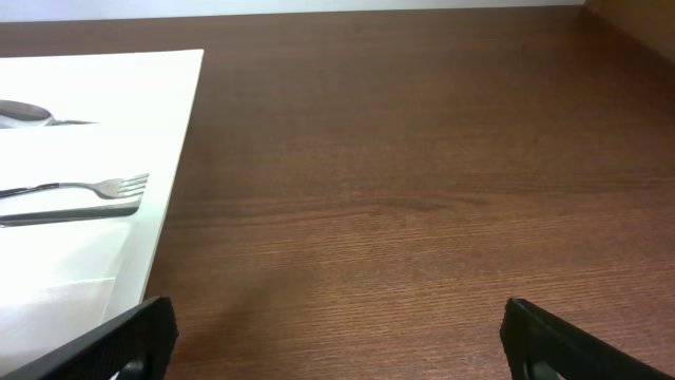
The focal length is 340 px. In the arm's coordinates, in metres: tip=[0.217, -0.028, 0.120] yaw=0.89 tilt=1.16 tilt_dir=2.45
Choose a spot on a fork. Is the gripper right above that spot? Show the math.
Fork: pixel (120, 188)
Going straight down, the gripper lands: below the image
Error right in the image ≈ -0.182 m
Error up in the image ≈ 0.158 m
Image right, in the arm's axes = (cos(yaw), sin(yaw)) = (cos(0.89), sin(0.89)) = (0.629, 0.777)
Image up, in the arm's axes = (-sin(yaw), cos(yaw)) = (-0.777, 0.629)
Move = error right × image right + error up × image up = -0.182 × (0.629, 0.777) + 0.158 × (-0.777, 0.629) = (-0.237, -0.042) m
Target = tip + move = (0.217, -0.028) + (-0.237, -0.042) = (-0.020, -0.070) m
Length of the move = √((-0.237)² + (-0.042)²) = 0.241 m
Lined up (within 0.02 m)? 0.241 ≥ 0.02, so no
